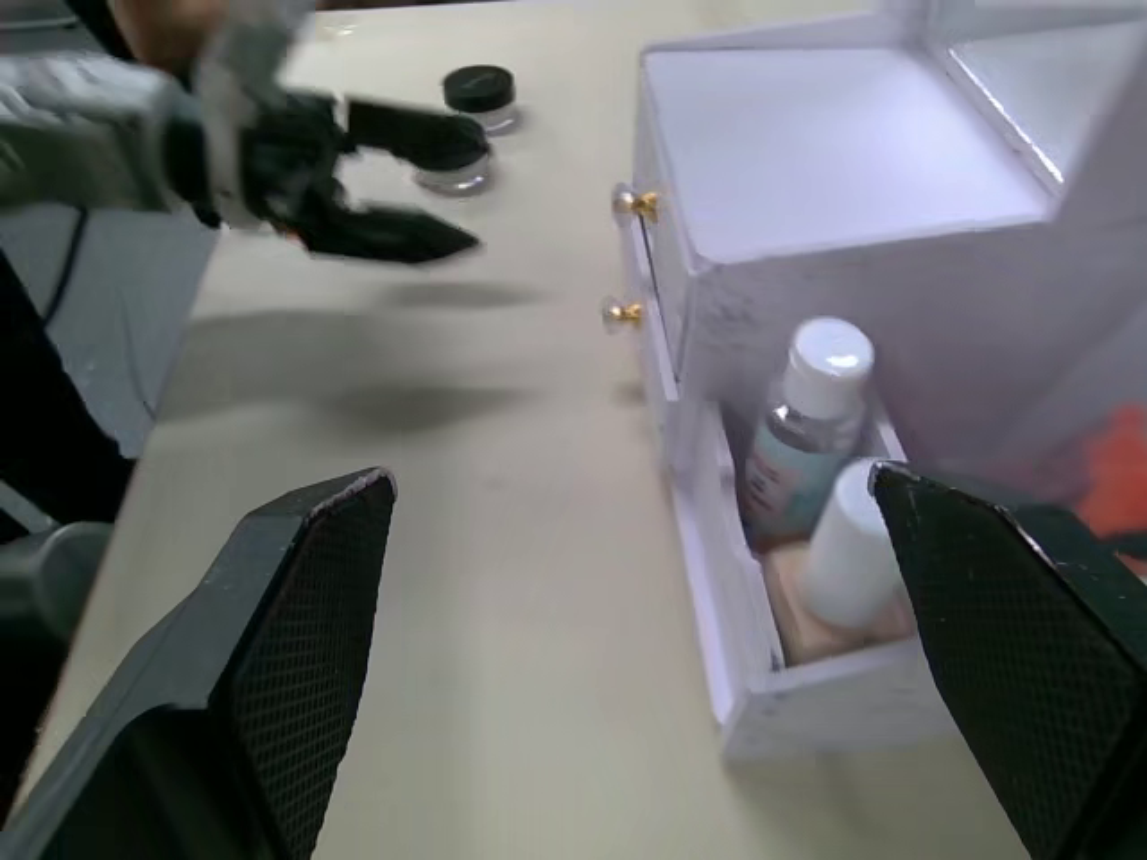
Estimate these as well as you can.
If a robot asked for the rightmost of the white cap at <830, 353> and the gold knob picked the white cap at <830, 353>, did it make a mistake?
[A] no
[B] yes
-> A
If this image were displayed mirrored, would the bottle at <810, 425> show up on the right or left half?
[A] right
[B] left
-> B
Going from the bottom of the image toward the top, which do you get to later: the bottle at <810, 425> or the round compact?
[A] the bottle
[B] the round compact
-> B
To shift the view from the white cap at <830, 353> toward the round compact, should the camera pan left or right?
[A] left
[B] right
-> A
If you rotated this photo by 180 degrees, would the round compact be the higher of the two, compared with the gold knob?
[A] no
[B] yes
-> A
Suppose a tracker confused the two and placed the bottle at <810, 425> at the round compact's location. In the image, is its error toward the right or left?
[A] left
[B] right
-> A
